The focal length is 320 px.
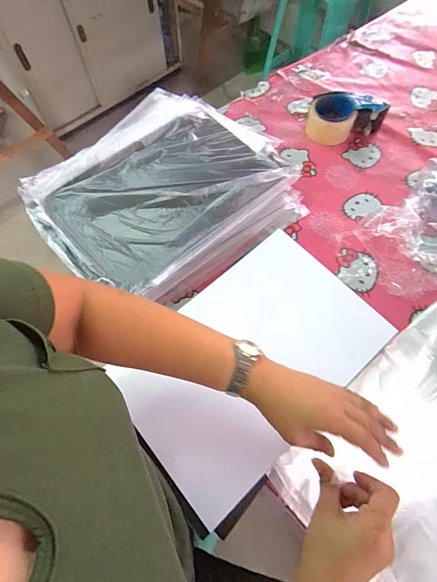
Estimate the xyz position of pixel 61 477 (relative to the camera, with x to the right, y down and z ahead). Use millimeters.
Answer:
(-91, 108, 186)

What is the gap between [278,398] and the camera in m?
0.33

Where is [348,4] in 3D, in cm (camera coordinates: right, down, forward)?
(53.8, -118.9, 133.0)

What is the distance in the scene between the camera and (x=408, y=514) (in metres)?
0.41

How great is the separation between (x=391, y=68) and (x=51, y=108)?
1.58 meters

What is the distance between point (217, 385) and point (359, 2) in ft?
5.64

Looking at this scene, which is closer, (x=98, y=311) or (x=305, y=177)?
(x=98, y=311)

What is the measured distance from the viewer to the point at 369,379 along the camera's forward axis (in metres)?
0.47

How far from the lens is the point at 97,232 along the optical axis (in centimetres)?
53.7

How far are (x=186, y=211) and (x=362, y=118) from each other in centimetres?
43.4

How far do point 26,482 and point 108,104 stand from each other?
6.374 ft

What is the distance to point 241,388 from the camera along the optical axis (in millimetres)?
342

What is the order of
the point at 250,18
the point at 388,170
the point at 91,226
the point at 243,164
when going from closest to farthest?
the point at 91,226, the point at 243,164, the point at 388,170, the point at 250,18

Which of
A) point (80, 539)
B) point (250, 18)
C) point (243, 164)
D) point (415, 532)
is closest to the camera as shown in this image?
point (80, 539)

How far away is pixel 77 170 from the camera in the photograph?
22.60 inches

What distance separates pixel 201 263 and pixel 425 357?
14.92 inches

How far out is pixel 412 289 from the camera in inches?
21.45

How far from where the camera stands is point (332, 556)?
0.30 meters

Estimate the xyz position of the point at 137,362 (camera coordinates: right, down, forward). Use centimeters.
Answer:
(-9.0, 8.0, 35.8)

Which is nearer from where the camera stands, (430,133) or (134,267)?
(134,267)

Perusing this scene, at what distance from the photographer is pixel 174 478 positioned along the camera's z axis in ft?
1.34

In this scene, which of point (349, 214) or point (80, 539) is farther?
point (349, 214)

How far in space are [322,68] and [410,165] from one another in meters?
0.35
